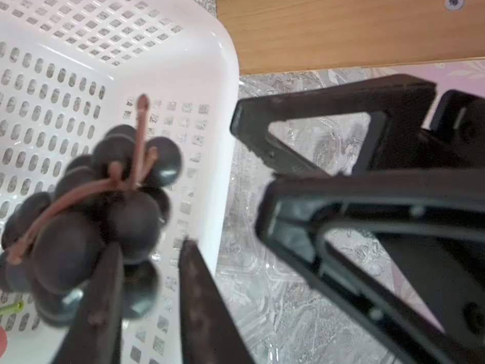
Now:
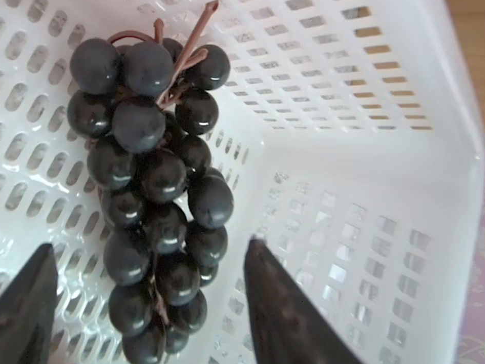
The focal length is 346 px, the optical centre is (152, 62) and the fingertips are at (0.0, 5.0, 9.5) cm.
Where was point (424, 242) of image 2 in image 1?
[206, 110]
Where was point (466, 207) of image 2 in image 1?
[228, 84]
